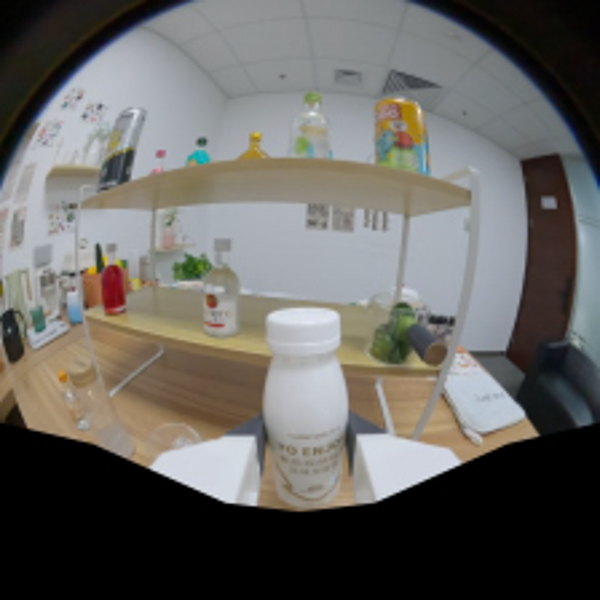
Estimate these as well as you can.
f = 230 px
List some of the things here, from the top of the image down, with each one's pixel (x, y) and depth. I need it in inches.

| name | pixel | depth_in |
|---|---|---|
| yellow snack can | [400, 127] | 5.9 |
| clear plastic bottle | [312, 129] | 6.7 |
| clear plastic bottle | [253, 151] | 11.0 |
| green potted plant | [191, 269] | 54.9 |
| clear plastic bottle | [220, 285] | 8.4 |
| red bottle | [113, 293] | 9.5 |
| wooden two-tier shelf | [170, 317] | 10.6 |
| white cloth bag | [480, 405] | 11.9 |

